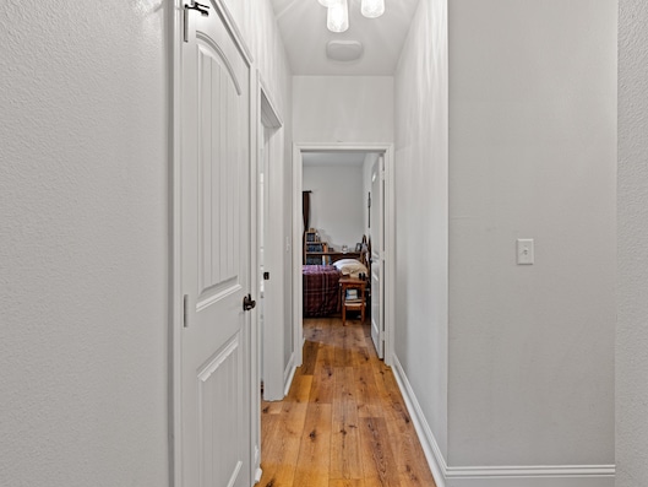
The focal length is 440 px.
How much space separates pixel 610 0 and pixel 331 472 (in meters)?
2.51

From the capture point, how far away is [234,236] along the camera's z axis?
178 centimetres

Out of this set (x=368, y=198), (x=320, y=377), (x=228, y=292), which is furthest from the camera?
(x=368, y=198)

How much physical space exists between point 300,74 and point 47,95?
3336mm

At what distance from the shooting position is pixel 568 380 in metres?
1.92

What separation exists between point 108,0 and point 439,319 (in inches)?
70.4

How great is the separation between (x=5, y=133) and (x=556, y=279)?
6.47ft

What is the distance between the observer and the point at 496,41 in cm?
190

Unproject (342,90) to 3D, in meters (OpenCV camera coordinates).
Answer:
(0.16, -1.31, 3.80)

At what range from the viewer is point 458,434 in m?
1.94

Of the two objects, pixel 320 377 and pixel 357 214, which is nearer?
pixel 320 377

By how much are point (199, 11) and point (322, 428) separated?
7.44 ft

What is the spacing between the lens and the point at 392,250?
3.88 metres

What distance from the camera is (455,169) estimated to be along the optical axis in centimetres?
191

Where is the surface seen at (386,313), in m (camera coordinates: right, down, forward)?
(0.56, 0.62, 3.92)

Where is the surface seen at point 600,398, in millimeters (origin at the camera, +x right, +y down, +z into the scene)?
(1231, 686, 1923)

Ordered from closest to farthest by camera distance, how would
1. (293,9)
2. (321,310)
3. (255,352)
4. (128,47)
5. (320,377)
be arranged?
1. (128,47)
2. (255,352)
3. (293,9)
4. (320,377)
5. (321,310)

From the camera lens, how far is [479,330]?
1927 mm

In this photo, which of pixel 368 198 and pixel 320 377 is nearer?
pixel 320 377

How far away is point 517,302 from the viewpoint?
192 centimetres

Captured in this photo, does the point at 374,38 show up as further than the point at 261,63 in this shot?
Yes

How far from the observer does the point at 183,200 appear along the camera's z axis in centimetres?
120

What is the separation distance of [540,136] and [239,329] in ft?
5.05
